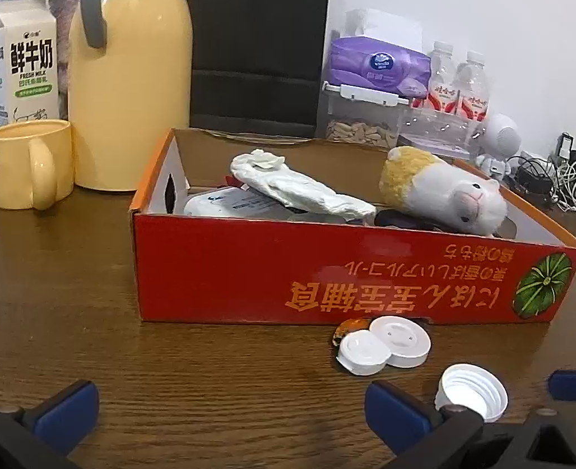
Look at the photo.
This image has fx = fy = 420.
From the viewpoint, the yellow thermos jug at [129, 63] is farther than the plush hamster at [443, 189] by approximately 52 mm.
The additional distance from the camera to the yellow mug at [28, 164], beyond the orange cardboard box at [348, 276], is 98 mm.
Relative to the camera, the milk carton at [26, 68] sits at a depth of 410 mm.
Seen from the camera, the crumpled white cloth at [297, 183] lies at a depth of 250 mm.
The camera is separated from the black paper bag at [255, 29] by 500 mm.
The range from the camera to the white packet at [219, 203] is 297 mm.
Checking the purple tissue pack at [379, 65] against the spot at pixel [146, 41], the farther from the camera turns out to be the purple tissue pack at [379, 65].
